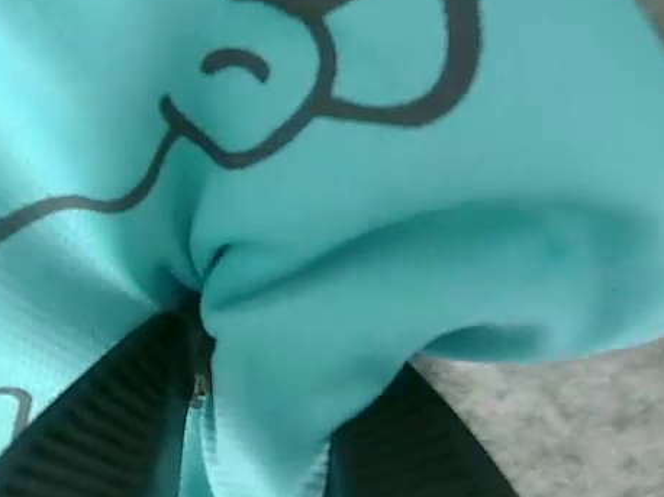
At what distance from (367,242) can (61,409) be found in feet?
0.168

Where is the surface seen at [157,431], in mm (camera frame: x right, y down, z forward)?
(-25, 27, 96)

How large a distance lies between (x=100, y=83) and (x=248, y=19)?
2.4 cm

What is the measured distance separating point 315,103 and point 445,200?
2.5 centimetres

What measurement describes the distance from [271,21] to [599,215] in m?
0.055

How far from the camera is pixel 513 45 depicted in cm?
8.5

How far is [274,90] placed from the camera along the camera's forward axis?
3.54 inches

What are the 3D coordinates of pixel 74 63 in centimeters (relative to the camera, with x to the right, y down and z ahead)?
(-3.6, -2.6, 8.9)

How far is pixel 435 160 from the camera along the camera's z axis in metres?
0.094

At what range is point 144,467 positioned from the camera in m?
0.089

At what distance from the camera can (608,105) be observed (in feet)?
0.291

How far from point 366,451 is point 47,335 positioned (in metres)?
0.064

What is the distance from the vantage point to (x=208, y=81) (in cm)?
9.0

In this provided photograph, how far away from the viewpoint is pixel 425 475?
8.9cm

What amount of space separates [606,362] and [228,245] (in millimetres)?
76

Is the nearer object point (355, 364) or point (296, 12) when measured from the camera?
point (296, 12)

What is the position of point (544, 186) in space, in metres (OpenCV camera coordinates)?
(0.031, -0.009, 0.096)

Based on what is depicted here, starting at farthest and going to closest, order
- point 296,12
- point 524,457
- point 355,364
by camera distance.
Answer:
point 524,457, point 355,364, point 296,12

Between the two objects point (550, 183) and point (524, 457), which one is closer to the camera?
point (550, 183)

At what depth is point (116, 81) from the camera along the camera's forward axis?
0.297 feet

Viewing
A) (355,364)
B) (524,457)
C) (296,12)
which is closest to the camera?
(296,12)

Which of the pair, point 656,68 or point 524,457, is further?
point 524,457

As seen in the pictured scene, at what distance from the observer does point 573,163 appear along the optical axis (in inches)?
3.68
